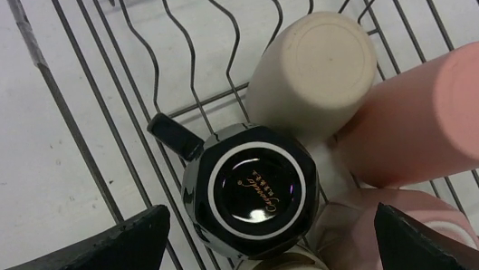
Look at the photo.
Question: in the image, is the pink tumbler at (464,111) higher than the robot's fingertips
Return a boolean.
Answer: true

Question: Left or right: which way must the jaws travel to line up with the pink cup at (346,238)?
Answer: right

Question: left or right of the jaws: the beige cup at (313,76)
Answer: right

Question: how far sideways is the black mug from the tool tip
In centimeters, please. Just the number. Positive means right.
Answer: -0.9

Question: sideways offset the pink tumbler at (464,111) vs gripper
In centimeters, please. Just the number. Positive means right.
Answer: 9.2

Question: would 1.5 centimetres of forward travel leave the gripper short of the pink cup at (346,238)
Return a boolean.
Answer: true

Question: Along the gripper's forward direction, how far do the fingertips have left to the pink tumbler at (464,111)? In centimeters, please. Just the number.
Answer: 5.1

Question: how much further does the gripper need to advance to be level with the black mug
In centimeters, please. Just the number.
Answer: 2.8

